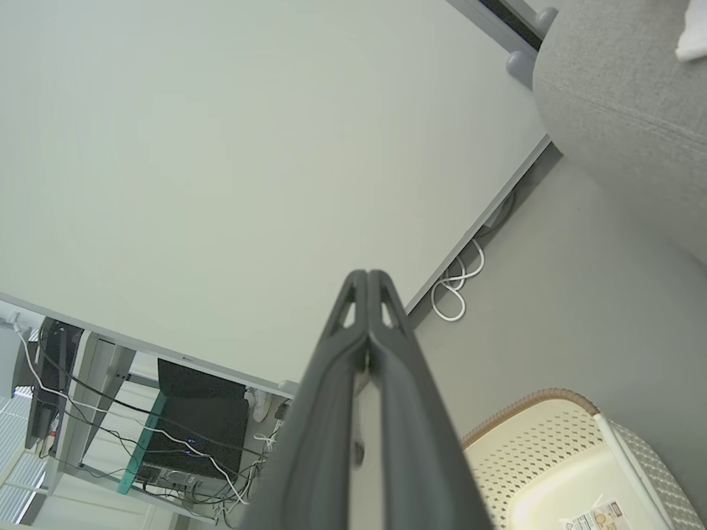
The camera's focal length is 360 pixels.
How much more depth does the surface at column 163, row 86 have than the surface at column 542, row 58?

About 25.7 centimetres.

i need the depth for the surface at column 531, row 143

About 70.1 centimetres.

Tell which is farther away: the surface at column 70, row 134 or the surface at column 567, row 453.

The surface at column 70, row 134.

